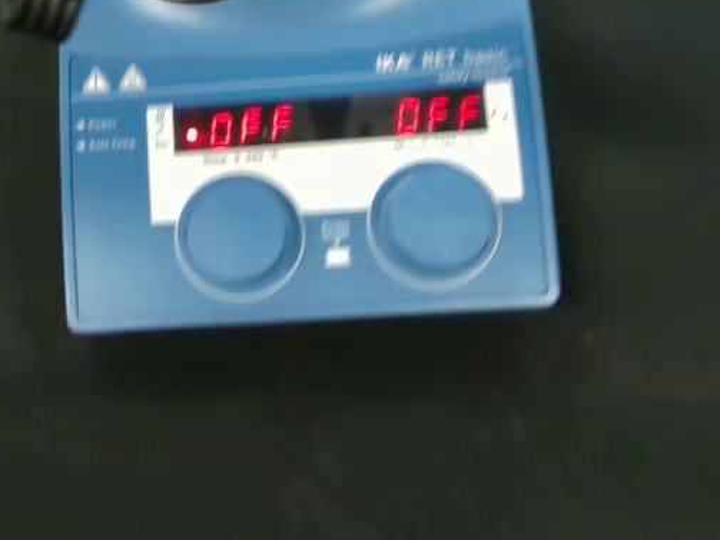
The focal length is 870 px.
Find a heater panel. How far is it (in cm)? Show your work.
Position in the image: (305, 277)
Opposite edges: (61, 124), (540, 97)
Apparent size = √((540 - 61)² + (124 - 97)²) = 480 px
Actual size ≈ 16.1 cm
Distance from the camera = focal length × actual size / apparent size = 870 × 16.1 / 480 = 29.2 cm
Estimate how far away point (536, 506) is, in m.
0.270
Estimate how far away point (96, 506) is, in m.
0.277
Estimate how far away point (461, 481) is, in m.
0.274
